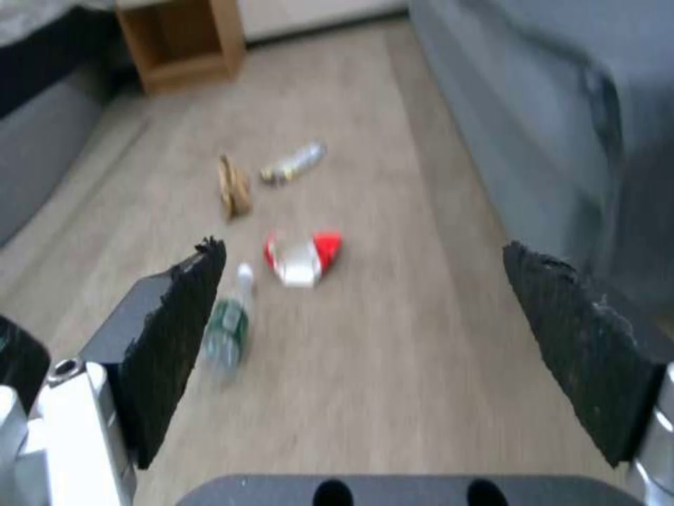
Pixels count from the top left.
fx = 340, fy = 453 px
From the camera's point of view, which is nearer: the bottle at pixel (228, 327) or the packet at pixel (301, 256)?

bottle

distance from camera to point (377, 469) in mm?

440

Range to point (153, 72) in mm?

1500

Camera-to-point (79, 327) range in mm?

676

For point (274, 396) and point (347, 297), whose distance to the camera is larger?

point (347, 297)

I'm trying to tell which is farther from the camera, point (363, 352) or point (526, 285).

point (363, 352)

Estimate the real-world distance between the bottle at pixel (228, 327) and point (274, 396). I need it in mm.

108

In three-dimensional space, how far apart are the packet at pixel (301, 256) and point (347, 297) in mm?

105

